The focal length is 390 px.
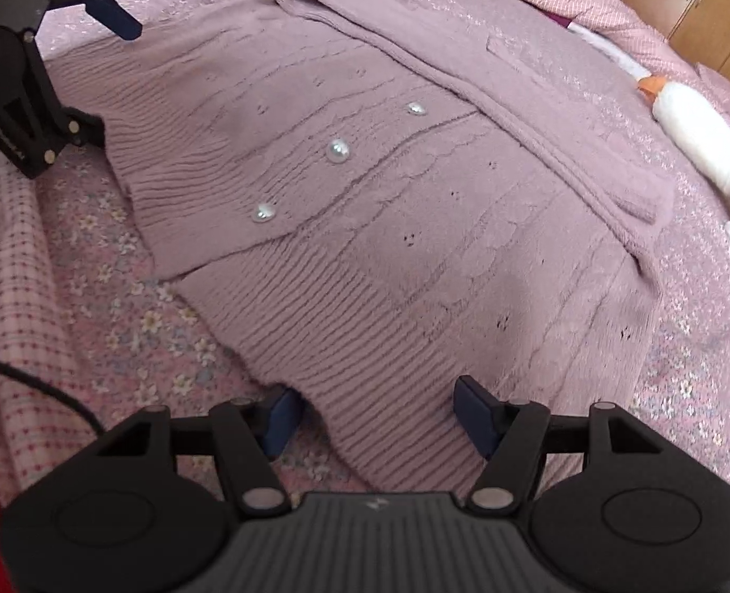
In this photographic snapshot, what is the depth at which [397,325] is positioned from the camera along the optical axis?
16.1 centimetres

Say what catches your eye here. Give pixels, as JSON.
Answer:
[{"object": "black cable", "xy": [31, 383]}, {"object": "checked cloth", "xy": [0, 262]}, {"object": "white soft toy", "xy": [710, 141]}]

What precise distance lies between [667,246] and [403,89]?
261mm

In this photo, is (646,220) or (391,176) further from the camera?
(646,220)

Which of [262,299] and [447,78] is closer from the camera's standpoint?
[262,299]

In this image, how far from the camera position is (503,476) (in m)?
0.062

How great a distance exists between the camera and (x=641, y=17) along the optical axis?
162.0cm

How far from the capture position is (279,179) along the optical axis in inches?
7.55

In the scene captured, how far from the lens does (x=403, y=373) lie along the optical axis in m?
0.138

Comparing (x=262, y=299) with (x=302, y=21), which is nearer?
(x=262, y=299)

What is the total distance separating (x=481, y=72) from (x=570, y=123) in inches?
4.15

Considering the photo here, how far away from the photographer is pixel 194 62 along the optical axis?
234mm

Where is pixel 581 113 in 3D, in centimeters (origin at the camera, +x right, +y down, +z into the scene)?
(25.2, -21.5, 36.8)

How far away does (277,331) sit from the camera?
0.488 ft

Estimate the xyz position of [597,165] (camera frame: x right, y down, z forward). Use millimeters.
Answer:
(208, -118, 291)

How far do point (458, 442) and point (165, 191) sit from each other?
174mm

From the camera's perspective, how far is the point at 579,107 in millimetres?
381

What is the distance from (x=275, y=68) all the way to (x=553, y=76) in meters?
0.397
